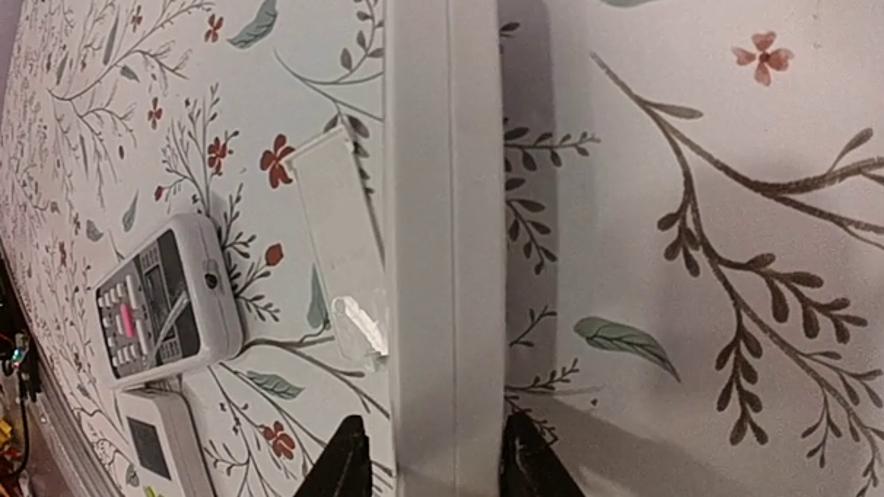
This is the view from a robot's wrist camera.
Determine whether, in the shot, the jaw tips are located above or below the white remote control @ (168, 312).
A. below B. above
A
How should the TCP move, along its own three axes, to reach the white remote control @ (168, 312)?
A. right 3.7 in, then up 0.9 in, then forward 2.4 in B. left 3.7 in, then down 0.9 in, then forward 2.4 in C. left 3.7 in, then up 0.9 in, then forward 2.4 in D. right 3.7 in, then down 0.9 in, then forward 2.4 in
B
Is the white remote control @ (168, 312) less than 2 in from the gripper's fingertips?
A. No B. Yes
A
